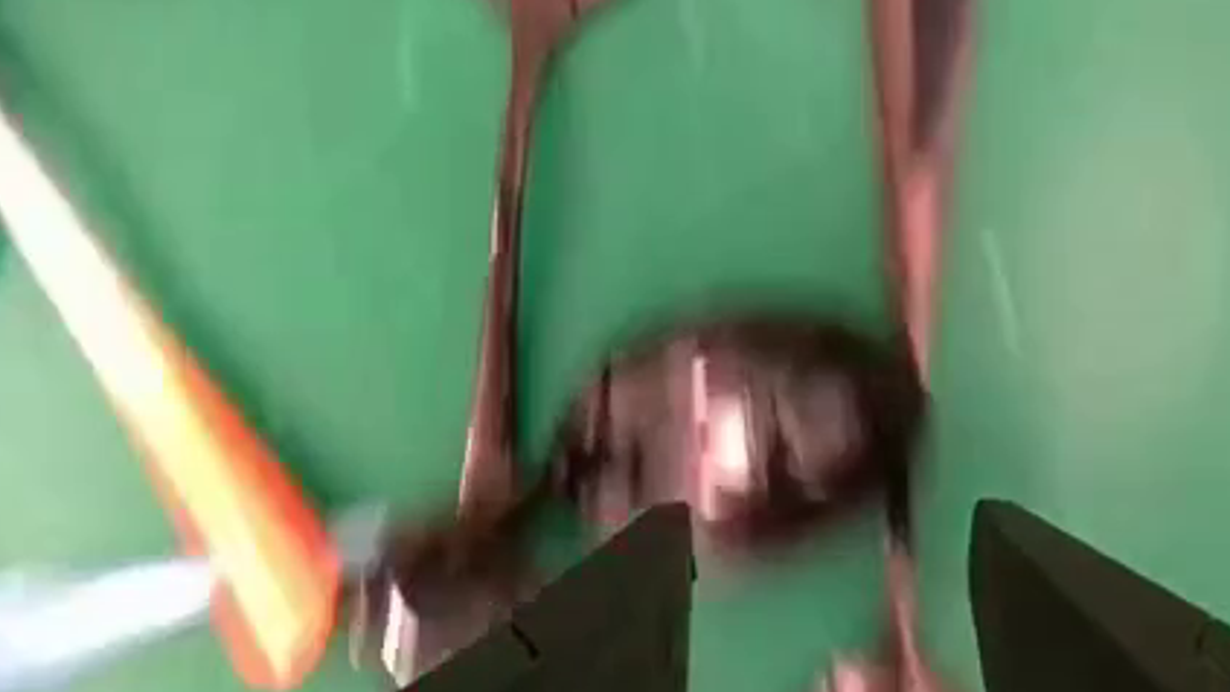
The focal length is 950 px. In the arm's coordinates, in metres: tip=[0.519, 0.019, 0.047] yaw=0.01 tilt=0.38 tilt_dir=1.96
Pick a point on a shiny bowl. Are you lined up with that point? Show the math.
Shiny bowl: at (737, 425)
Spot straight below the gripper: (835, 505)
Offset right in the picture ~ -0.015 m
Offset up in the picture ~ 0.012 m
Picture right, in the arm's axes = (cos(yaw), sin(yaw)) = (cos(0.01), sin(0.01)) = (1.000, 0.010)
Picture up, in the arm's axes = (-sin(yaw), cos(yaw)) = (-0.010, 1.000)
Move = offset right * picture right + offset up * picture up = -0.015 * (1.000, 0.010) + 0.012 * (-0.010, 1.000) = (-0.015, 0.012) m
Target = tip + move = (0.519, 0.019) + (-0.015, 0.012) = (0.504, 0.031) m
Distance to move = sqrt((-0.015)**2 + 0.012**2) = 0.019 m
Lined up (within 0.02 m)? 0.019 < 0.02, so yes
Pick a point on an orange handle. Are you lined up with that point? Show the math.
Orange handle: at (155, 411)
Spot straight below the gripper: (835, 505)
Offset right in the picture ~ -0.118 m
Offset up in the picture ~ 0.013 m
Picture right, in the arm's axes = (cos(yaw), sin(yaw)) = (cos(0.01), sin(0.01)) = (1.000, 0.010)
Picture up, in the arm's axes = (-sin(yaw), cos(yaw)) = (-0.010, 1.000)
Move = offset right * picture right + offset up * picture up = -0.118 * (1.000, 0.010) + 0.013 * (-0.010, 1.000) = (-0.118, 0.012) m
Target = tip + move = (0.519, 0.019) + (-0.118, 0.012) = (0.401, 0.031) m
Distance to move = sqrt((-0.118)**2 + 0.012**2) = 0.119 m
Lined up (within 0.02 m)? 0.119 >= 0.02, so no
